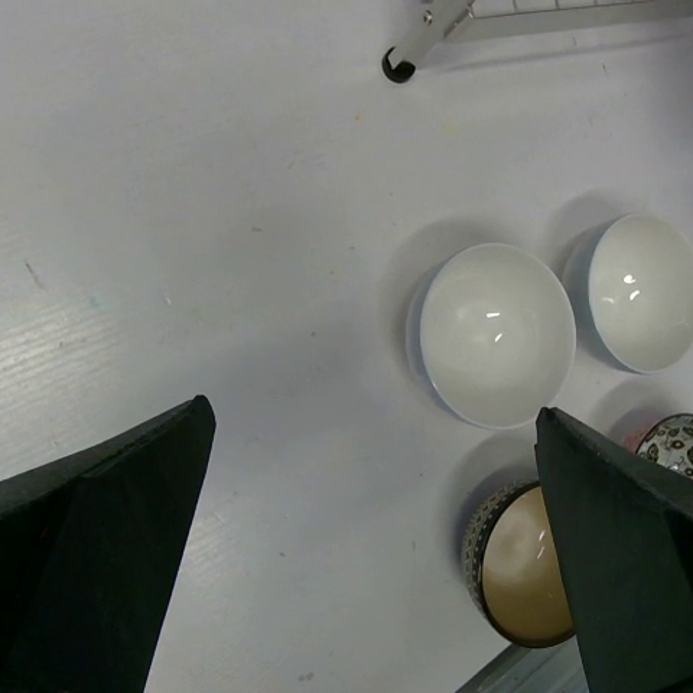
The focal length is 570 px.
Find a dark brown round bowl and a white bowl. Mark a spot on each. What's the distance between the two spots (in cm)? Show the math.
Dark brown round bowl: pixel (510, 609), depth ~ 38.8 cm
White bowl: pixel (498, 331), depth ~ 41.1 cm
Difference across the image ~ 19.3 cm
Depth difference = 41.1 - 38.8 = 2.3 cm
Distance = sqrt(difference across the image**2 + depth difference**2) = sqrt(19.3**2 + 2.3**2) = 19.4 cm
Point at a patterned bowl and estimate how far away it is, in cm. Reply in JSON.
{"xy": [683, 443], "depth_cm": 47.1}
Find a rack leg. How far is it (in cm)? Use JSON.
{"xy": [436, 22], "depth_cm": 34.1}
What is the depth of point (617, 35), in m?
0.49
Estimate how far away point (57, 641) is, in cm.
8.3
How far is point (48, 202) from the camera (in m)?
0.31
